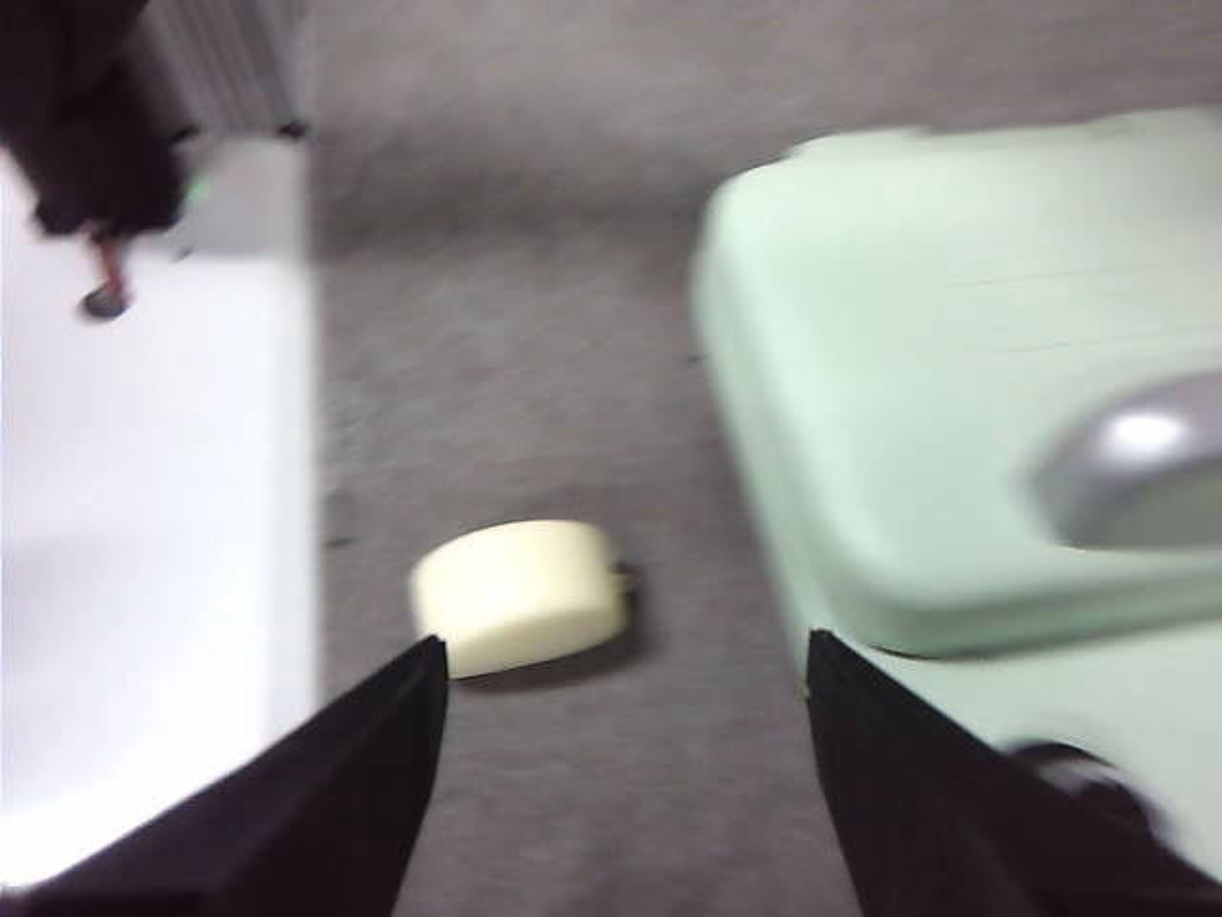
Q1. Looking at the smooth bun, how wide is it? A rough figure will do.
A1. 0.05 m

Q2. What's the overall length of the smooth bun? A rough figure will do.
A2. 0.08 m

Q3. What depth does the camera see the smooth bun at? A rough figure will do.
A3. 0.25 m

